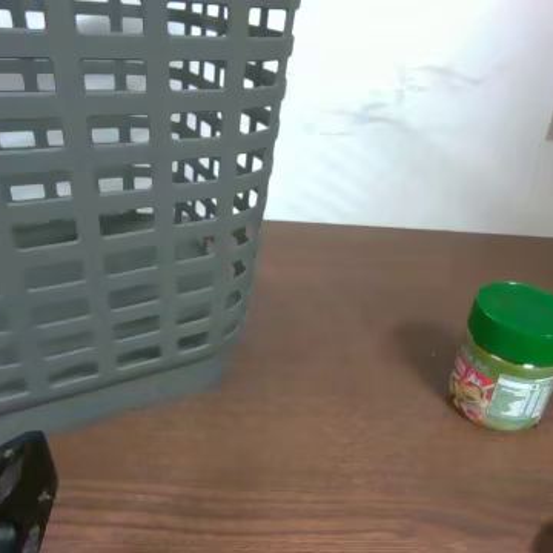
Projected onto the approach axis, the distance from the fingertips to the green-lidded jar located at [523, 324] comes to 7.8 inches.
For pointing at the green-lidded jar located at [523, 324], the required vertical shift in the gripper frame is down.
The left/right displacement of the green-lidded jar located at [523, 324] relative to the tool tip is 5.0 inches to the right.
